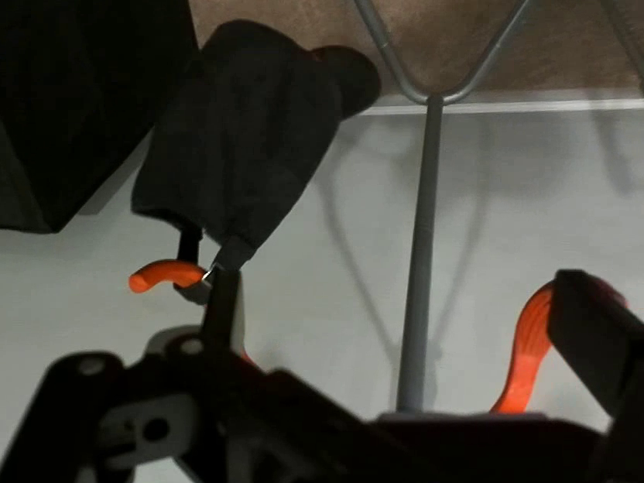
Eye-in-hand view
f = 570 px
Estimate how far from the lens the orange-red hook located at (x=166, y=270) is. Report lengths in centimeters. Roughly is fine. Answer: 37 centimeters
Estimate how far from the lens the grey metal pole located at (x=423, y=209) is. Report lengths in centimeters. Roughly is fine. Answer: 83 centimeters
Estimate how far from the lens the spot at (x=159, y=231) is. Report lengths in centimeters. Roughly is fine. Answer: 113 centimeters
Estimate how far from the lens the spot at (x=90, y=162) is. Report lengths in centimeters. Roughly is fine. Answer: 104 centimeters
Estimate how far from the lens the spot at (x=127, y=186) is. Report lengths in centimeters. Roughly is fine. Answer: 127 centimeters
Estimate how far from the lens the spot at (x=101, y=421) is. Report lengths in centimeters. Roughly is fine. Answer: 9 centimeters
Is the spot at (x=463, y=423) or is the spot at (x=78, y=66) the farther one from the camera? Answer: the spot at (x=78, y=66)
